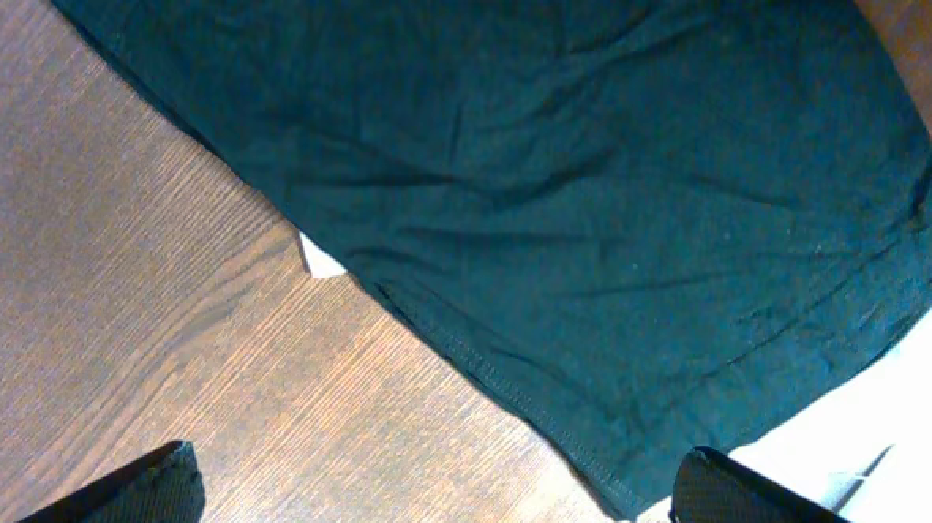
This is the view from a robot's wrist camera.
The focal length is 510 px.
In which lateral direction, left or right, does the black garment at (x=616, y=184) sit relative to the gripper?
right

Along the line the hand is pointing, how far ahead of the fingertips does the black garment lie?
23.2 centimetres

